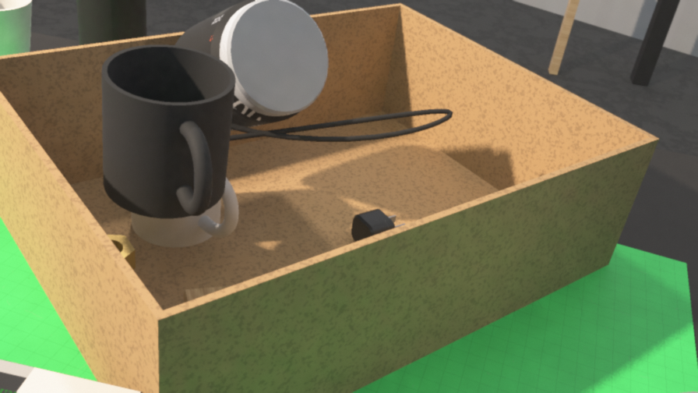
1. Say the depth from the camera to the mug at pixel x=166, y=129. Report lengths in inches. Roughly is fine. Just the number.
17
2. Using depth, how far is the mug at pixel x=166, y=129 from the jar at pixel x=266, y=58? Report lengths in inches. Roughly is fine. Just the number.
5
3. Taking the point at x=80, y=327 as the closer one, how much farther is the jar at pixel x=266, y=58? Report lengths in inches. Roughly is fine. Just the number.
3
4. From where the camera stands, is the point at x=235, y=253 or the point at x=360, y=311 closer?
point at x=360, y=311
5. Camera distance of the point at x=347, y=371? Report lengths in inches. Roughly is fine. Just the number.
18
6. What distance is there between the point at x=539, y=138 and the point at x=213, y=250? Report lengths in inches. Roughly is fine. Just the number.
11
